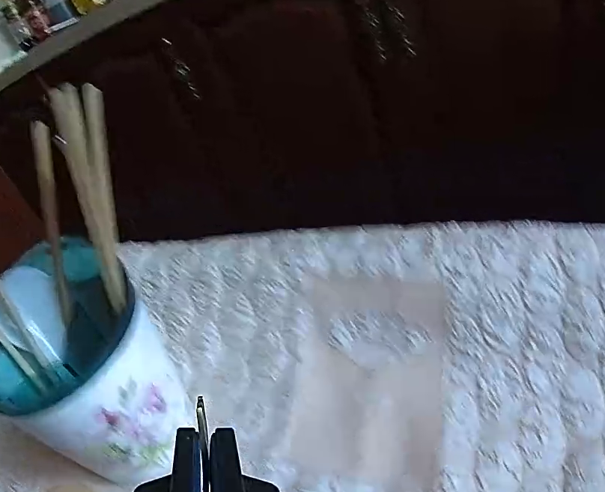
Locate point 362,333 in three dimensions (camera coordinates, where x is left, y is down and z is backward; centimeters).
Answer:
(-4.2, 5.8, -30.7)

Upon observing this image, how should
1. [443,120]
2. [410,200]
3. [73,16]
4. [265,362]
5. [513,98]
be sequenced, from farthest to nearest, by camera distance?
[73,16], [410,200], [443,120], [513,98], [265,362]

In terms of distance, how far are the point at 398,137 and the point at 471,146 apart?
14.5 centimetres

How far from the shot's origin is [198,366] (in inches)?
13.52

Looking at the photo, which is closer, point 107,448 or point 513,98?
point 107,448

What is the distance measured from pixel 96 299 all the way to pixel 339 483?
19.8cm

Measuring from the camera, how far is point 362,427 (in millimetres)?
269

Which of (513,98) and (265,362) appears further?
(513,98)

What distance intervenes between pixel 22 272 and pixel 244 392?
0.179 m

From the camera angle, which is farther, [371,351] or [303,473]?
[371,351]

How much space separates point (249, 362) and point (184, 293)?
3.33 inches

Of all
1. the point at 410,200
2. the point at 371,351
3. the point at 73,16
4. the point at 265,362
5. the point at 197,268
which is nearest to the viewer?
the point at 371,351

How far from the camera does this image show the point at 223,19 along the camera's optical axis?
808 millimetres

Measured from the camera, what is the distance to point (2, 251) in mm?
1220

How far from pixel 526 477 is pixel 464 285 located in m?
0.124

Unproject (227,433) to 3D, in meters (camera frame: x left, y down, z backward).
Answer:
(0.019, 0.049, -0.113)

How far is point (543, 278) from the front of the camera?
26.8cm

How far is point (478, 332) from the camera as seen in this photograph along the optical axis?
27.7 centimetres

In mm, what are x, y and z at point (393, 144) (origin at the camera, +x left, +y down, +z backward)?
(-186, -204, -900)

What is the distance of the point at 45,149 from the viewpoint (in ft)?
0.884

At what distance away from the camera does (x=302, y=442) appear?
27.2 cm

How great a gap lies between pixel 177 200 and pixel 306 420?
0.961 meters

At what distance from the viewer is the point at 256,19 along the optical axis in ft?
2.612
